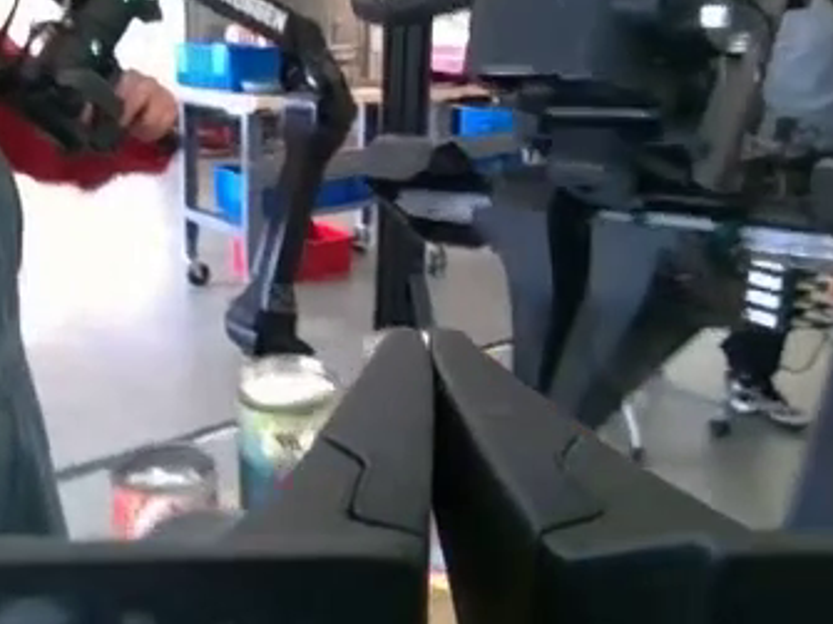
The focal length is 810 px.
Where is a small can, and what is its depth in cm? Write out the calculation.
Location: (162, 478)
Edge pixels: (113, 492), (217, 492)
Size in pixels = 217 − 113 = 104 px
Physical size ≈ 6.3 cm
Distance = focal length × physical size / size in pixels = 810 × 6.3 / 104 = 49.1 cm
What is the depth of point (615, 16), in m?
0.21
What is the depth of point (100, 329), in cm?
319.9
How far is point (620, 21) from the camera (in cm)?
20.9
